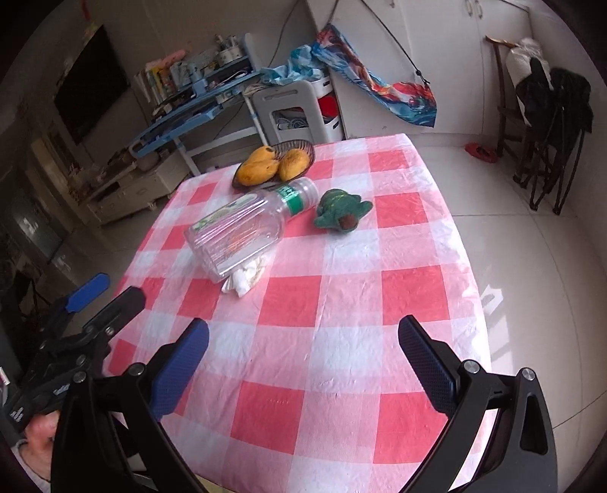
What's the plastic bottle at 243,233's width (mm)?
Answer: 64
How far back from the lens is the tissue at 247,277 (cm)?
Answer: 23.7
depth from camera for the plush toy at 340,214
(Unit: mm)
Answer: 233
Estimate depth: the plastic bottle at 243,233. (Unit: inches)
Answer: 9.0
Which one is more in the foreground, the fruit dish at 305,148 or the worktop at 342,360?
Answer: worktop
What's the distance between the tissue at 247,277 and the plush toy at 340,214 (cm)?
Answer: 11.5
